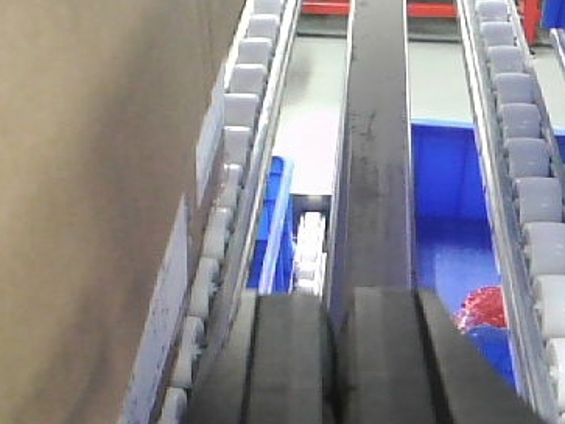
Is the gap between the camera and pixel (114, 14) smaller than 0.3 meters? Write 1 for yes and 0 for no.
1
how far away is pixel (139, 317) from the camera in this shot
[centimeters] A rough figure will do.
24 centimeters
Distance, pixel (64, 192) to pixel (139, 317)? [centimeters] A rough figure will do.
8 centimeters
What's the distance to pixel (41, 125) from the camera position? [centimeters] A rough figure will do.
15 centimeters
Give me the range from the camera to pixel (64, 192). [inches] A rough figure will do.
7 inches
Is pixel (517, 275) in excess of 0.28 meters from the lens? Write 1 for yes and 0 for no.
1
